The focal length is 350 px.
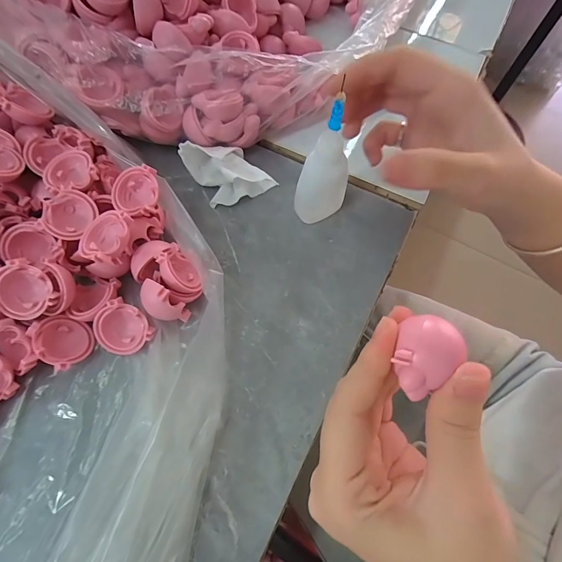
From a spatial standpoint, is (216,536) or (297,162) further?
(297,162)

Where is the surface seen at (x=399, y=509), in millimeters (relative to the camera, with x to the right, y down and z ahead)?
(46, 88, 133)

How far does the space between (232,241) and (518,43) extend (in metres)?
1.689

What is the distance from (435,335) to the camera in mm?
136

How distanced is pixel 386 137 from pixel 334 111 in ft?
0.290

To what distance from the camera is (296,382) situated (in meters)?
0.203

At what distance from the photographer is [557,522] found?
0.241 m

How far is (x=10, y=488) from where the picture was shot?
0.177 metres

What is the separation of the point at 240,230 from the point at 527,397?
287 millimetres

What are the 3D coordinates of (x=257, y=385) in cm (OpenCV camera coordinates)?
(-1.4, 6.1, 20.2)

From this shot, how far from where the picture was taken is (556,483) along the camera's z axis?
0.828 ft

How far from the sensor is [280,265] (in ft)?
0.761

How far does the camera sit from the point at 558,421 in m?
0.283

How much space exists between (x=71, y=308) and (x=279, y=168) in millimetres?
170

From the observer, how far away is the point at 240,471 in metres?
0.184

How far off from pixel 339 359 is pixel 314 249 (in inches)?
3.01

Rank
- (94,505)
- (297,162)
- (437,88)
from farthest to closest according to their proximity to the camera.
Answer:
(297,162), (437,88), (94,505)

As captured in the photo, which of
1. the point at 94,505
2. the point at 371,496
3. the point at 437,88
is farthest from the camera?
the point at 437,88

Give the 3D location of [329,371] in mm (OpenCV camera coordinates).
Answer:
(29, 54, 206)

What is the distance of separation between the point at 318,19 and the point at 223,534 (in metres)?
0.410

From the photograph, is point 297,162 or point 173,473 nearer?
point 173,473

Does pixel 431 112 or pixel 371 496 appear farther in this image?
pixel 431 112

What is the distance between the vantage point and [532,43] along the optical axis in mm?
1079
